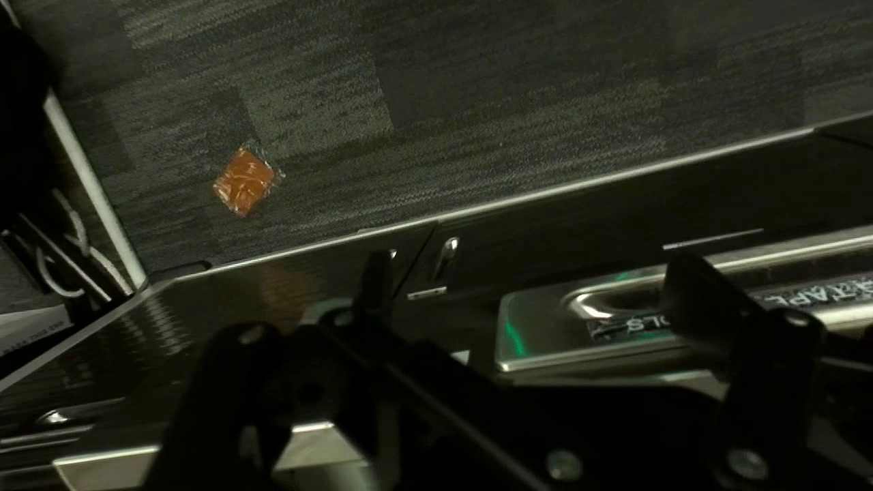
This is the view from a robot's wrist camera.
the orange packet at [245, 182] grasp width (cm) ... 10
